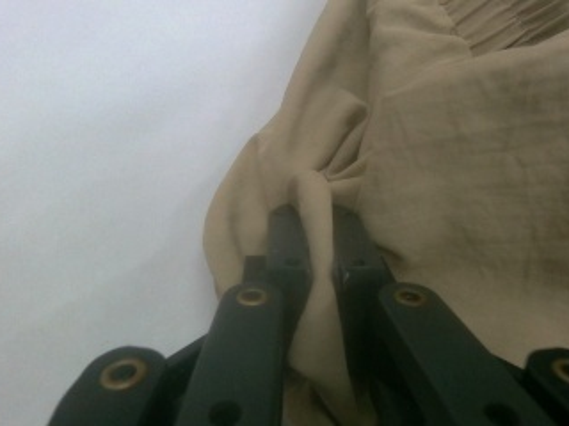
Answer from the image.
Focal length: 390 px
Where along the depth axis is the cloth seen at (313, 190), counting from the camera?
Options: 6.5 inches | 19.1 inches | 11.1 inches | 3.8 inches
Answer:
3.8 inches
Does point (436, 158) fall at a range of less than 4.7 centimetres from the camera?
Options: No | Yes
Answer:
No
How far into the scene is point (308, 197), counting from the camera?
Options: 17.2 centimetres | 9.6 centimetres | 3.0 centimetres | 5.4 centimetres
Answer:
9.6 centimetres
